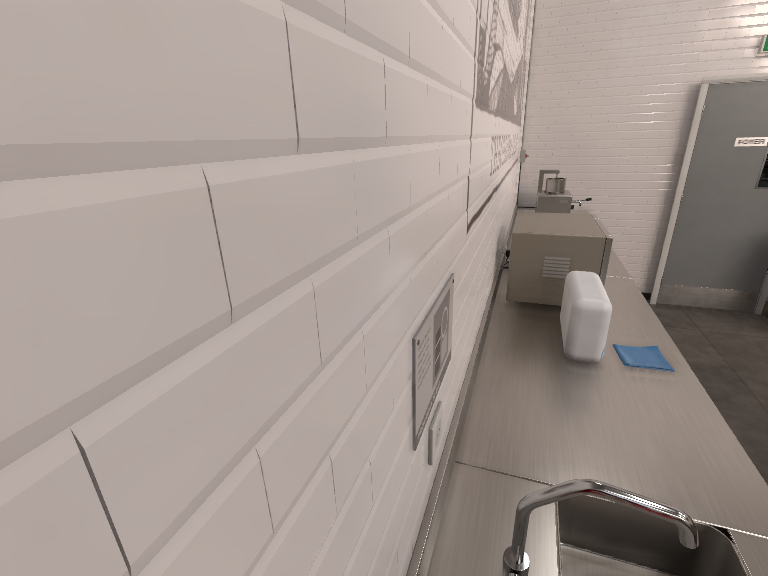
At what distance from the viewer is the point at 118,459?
13.8 centimetres

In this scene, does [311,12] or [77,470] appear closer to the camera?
[77,470]

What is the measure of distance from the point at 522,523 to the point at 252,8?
2.423 feet

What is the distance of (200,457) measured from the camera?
175mm

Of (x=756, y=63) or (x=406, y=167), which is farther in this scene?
(x=756, y=63)

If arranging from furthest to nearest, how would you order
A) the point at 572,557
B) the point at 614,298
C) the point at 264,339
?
the point at 614,298
the point at 572,557
the point at 264,339

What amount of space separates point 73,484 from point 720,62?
467.0 centimetres

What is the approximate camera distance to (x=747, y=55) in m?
3.154

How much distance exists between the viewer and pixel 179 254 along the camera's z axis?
15.4 centimetres

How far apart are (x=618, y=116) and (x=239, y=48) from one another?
14.252 feet

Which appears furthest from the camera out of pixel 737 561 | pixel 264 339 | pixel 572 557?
pixel 572 557

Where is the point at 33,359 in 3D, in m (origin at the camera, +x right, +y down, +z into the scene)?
(-0.100, 0.020, 0.111)

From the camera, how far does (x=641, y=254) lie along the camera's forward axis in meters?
3.917

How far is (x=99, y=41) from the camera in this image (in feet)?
0.389

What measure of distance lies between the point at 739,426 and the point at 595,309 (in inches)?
74.89

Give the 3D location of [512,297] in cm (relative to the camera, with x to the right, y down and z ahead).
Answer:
(61.1, 4.5, 183.9)

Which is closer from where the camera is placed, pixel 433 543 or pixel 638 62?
pixel 433 543

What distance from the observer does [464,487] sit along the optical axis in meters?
0.894

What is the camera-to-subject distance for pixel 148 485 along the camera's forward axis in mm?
151

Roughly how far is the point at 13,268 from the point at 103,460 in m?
0.071

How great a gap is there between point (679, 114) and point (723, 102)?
294 millimetres

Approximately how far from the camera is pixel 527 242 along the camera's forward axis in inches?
68.02

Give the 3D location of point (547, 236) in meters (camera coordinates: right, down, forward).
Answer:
(0.714, -0.225, 1.690)
